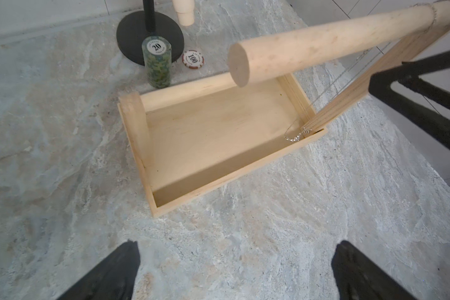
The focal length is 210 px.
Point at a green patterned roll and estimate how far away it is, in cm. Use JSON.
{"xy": [156, 48], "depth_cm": 29.1}
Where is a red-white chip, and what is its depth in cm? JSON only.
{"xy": [193, 61], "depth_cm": 37.5}
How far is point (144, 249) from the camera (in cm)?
25.3
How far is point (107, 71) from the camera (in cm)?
32.6
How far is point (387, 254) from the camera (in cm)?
33.8
